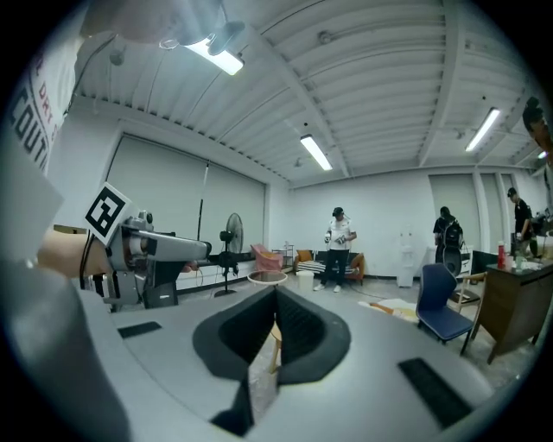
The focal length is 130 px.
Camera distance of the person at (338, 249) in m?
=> The person at (338, 249) lies at roughly 2.28m from the camera.
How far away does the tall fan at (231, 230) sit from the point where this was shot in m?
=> In this image, the depth of the tall fan at (231, 230) is roughly 2.13m.
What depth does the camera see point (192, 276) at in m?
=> The z-distance from the camera to point (192, 276) is 2.01m.
